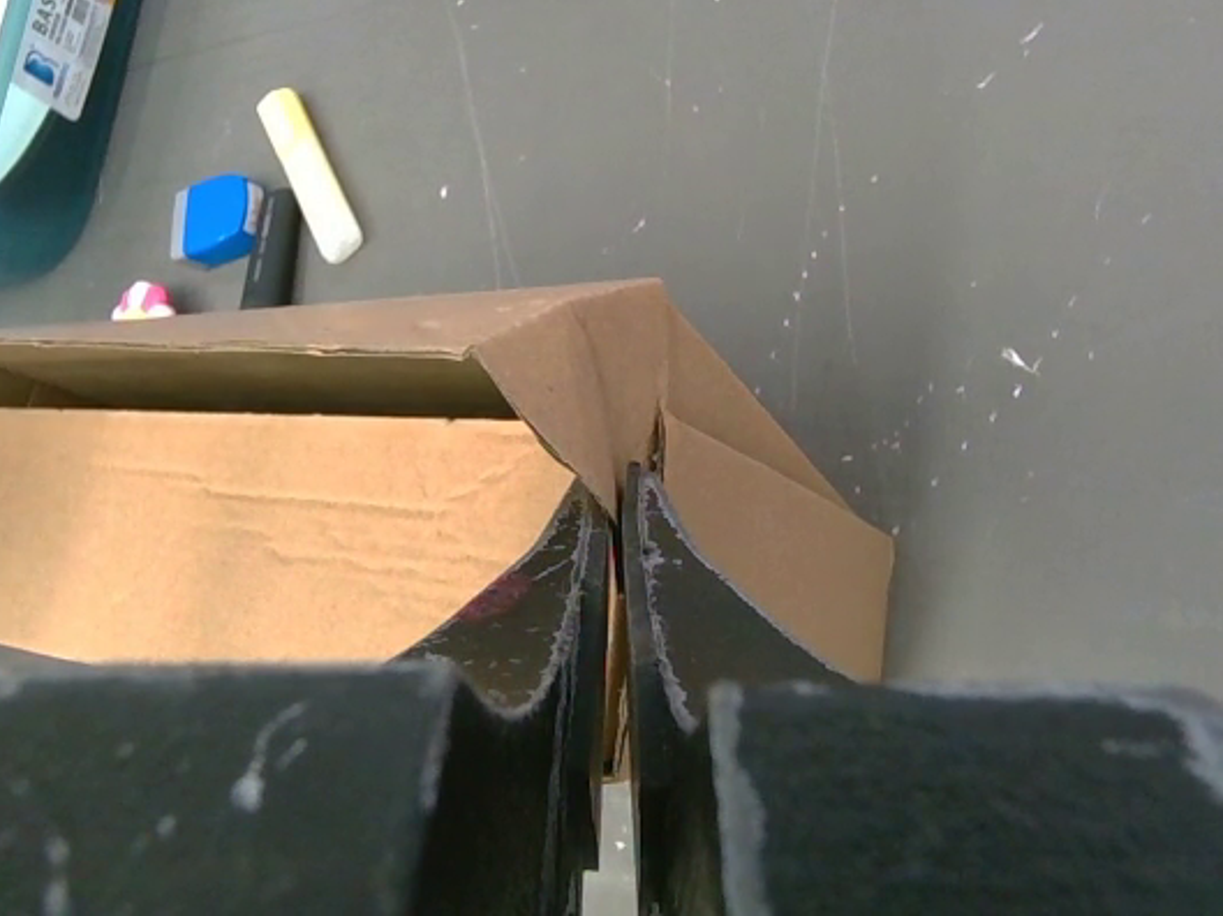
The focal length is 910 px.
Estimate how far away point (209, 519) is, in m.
0.201
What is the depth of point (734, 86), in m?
0.380
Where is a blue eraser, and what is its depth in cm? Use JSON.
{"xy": [216, 211], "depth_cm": 48.4}
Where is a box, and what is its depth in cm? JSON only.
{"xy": [283, 482], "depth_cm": 19.5}
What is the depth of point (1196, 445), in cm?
27.4
